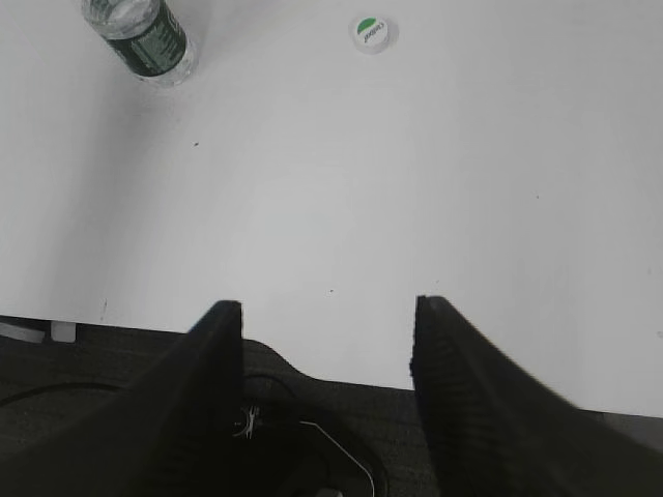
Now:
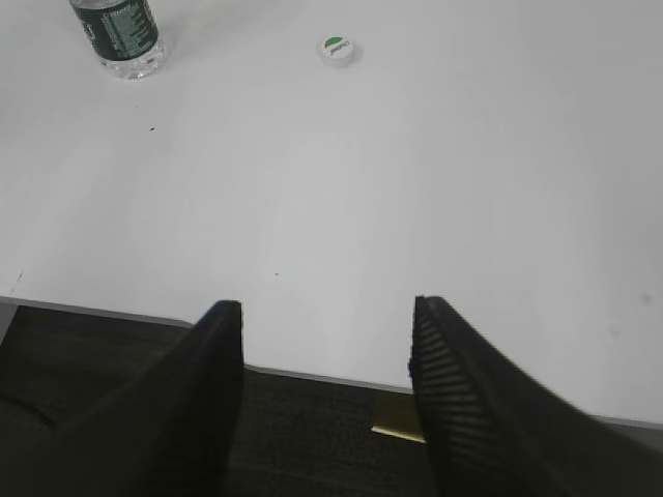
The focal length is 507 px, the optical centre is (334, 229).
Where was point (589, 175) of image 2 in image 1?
[643, 164]
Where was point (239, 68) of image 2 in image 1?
[271, 64]
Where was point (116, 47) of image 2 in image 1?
[148, 66]
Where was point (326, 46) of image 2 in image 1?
[360, 31]
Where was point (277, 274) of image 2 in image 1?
[328, 291]
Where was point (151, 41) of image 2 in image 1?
[181, 51]
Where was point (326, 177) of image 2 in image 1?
[368, 185]
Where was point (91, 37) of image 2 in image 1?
[123, 60]
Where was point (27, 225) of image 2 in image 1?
[101, 253]
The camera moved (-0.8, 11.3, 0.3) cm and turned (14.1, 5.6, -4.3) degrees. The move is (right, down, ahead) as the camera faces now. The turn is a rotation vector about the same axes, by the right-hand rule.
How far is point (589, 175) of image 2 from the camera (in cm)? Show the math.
Match in image 1: (643, 164)
Lens distortion: small
With the camera's turn undone = (643, 164) rotated by (-14.1, -5.6, 4.3) degrees = (579, 310)
Shift in y = 310 - 175 = 135 px
Pixels from centre = 310 - 229 = 81 px
Depth = (focal length * move down - pixels from centre * move ahead) / shift = (507 * 11.3 - 81 * 0.3) / 135 = (5729.1 - 24.3) / 135 = 5704.8 / 135 = 42.3 cm
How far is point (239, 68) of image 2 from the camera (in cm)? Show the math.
Match in image 1: (271, 64)
Lens distortion: small
With the camera's turn undone = (271, 64) rotated by (-14.1, -5.6, 4.3) degrees = (232, 187)
Shift in y = 187 - 68 = 119 px
Pixels from centre = 187 - 229 = -42 px
Depth = (focal length * move down - pixels from centre * move ahead) / shift = (507 * 11.3 - (-42) * 0.3) / 119 = (5729.1 - (-12.6)) / 119 = 5741.7 / 119 = 48.2 cm
